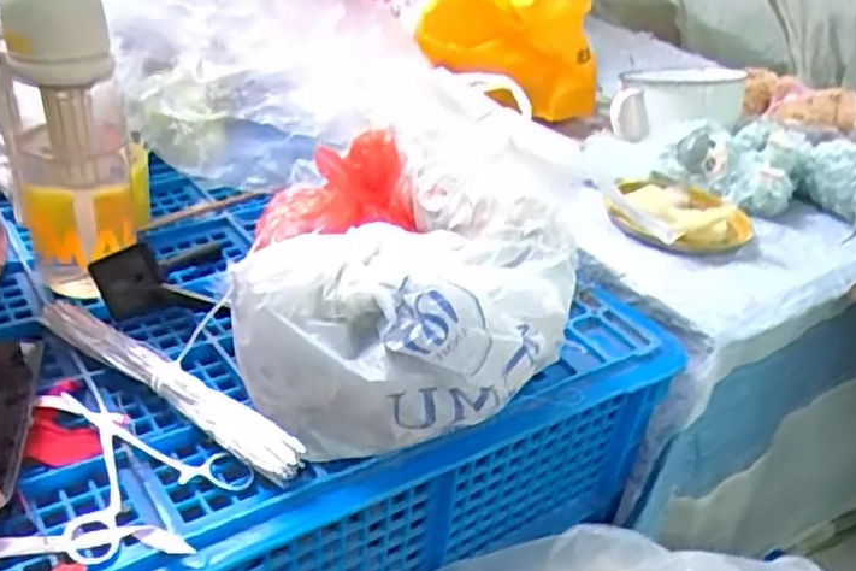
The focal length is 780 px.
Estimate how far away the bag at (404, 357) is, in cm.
52.1
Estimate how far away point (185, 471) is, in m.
0.49
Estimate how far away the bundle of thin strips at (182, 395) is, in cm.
53.0
